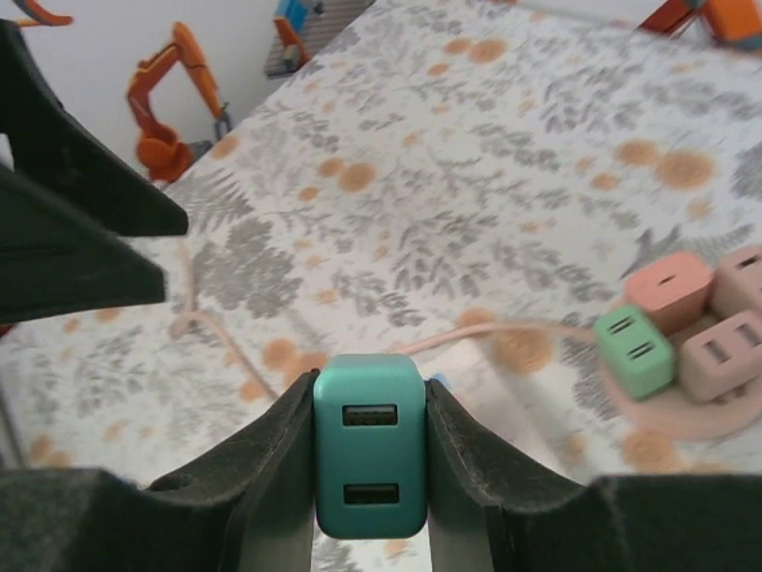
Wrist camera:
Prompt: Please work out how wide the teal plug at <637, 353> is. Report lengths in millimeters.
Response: 34

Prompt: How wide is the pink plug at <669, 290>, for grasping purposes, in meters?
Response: 0.044

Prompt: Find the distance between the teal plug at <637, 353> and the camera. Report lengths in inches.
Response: 11.1

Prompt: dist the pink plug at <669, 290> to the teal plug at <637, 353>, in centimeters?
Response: 4.5

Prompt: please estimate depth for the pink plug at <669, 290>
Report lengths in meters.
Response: 0.296

